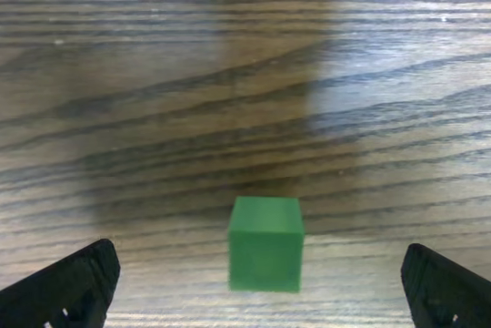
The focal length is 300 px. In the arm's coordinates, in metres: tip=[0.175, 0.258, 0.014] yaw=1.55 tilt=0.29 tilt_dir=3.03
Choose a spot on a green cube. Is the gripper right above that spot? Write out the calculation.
Green cube: pixel (266, 245)
Where the gripper would land: (261, 252)
Gap right in the image ~ 0.002 m
Gap up in the image ~ 0.003 m
Image right, in the arm's axes = (cos(yaw), sin(yaw)) = (cos(1.55), sin(1.55)) = (0.021, 1.000)
Image up, in the arm's axes = (-sin(yaw), cos(yaw)) = (-1.000, 0.021)
Move = gap right * image right + gap up * image up = 0.002 * (0.021, 1.000) + 0.003 * (-1.000, 0.021) = (-0.003, 0.002) m
New position = tip + move = (0.175, 0.258) + (-0.003, 0.002) = (0.172, 0.260) m
Length of the move = sqrt((-0.003)**2 + 0.002**2) = 0.004 m
Lined up (within 0.02 m)? 0.004 < 0.02, so yes
